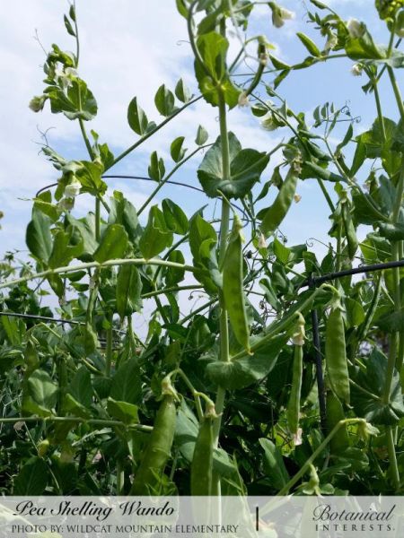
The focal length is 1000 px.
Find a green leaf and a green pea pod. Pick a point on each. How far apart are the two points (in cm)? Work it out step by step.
Green leaf: pixel (247, 365), depth ≈ 54.7 cm
Green pea pod: pixel (235, 285), depth ≈ 53.2 cm
Difference in the image plane ≈ 4.5 cm
Depth difference = 54.7 − 53.2 = 1.5 cm
Distance = √(difference in the image plane² + depth difference²) = √(4.5² + 1.5²) = 4.7 cm
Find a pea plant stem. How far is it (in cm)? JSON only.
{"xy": [222, 255], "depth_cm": 56.7}
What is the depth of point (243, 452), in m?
0.644
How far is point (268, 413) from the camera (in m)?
0.655
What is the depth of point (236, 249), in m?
0.532
